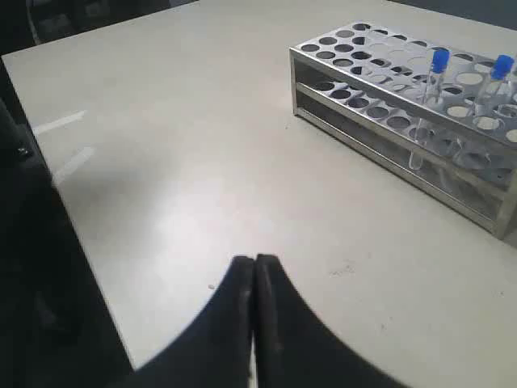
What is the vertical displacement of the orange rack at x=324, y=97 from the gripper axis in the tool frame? I can't spot any orange rack.
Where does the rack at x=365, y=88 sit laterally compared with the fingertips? Right 10.6 centimetres
